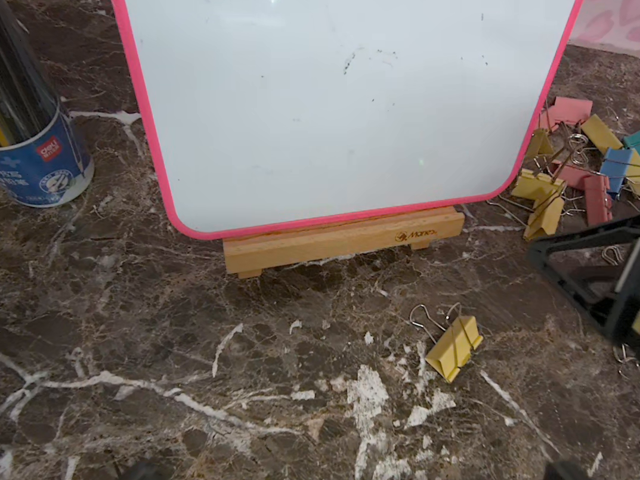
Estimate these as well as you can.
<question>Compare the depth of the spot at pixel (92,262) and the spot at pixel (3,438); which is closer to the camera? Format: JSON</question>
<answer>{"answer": "spot at pixel (3,438)"}</answer>
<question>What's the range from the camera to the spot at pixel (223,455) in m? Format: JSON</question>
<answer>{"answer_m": 0.281}</answer>
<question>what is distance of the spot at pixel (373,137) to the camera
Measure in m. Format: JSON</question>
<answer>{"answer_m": 0.276}</answer>
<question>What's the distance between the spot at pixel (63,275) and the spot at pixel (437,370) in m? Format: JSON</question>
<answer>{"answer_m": 0.300}</answer>
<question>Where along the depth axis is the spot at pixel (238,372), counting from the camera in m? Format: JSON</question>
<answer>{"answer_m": 0.305}</answer>
